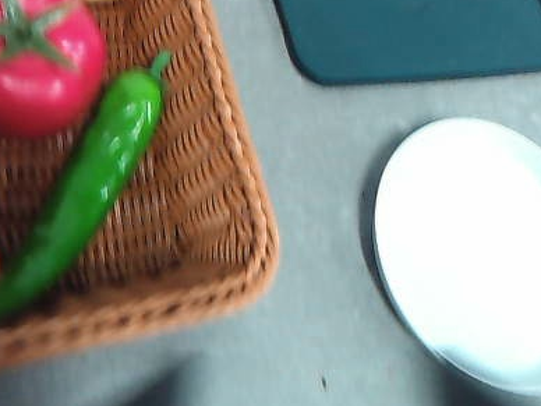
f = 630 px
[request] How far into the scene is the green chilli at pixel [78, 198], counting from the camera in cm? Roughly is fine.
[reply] Around 32 centimeters.
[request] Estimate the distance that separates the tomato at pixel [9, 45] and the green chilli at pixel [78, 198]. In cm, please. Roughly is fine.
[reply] I'd say 8 centimeters.
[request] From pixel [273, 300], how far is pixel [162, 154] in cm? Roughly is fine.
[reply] About 10 centimeters.
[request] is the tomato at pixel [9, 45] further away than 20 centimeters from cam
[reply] Yes.
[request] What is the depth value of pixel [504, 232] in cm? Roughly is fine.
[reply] I'd estimate 44 centimeters.
